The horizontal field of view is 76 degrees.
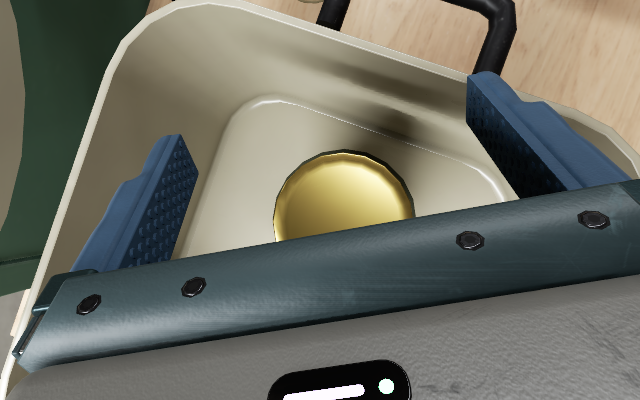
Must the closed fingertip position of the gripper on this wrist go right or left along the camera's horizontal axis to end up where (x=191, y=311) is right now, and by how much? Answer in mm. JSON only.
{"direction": "left", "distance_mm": 24}

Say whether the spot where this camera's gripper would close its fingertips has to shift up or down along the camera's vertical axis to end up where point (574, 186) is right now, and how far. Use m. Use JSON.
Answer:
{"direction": "down", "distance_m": 0.026}

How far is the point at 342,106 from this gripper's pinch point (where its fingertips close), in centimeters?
21.0

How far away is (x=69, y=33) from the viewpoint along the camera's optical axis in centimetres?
40.9

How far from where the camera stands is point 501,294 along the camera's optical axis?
63 mm

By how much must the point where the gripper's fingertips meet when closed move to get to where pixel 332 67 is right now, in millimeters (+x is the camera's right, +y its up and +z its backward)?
(6, 56, -98)

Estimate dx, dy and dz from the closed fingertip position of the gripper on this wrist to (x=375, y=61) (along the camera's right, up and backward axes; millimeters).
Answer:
(29, 46, -60)

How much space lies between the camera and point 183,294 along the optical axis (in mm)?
74

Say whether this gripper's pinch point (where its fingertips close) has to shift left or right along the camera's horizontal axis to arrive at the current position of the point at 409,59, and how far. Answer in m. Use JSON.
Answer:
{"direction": "right", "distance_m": 0.044}

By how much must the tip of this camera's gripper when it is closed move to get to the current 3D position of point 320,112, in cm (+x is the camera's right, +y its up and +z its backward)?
(-0.1, 5.7, -24.0)

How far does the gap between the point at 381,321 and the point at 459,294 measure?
0.043 ft

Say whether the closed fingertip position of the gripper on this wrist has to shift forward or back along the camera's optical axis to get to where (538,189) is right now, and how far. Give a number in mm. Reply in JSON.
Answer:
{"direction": "back", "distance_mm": 52}

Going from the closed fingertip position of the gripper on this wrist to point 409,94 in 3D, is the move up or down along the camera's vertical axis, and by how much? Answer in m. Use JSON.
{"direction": "up", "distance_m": 0.038}

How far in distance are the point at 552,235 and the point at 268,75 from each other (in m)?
0.30

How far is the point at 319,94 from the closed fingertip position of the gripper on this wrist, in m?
0.20

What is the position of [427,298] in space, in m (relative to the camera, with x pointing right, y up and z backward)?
(0.017, -0.015, -0.063)

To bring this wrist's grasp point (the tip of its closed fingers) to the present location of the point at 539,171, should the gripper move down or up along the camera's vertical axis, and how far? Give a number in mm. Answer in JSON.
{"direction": "down", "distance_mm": 22}

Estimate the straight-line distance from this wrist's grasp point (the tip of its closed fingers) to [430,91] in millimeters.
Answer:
104

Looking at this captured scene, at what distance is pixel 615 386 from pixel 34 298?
0.27 metres

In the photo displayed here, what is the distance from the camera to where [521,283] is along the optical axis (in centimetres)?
6.2
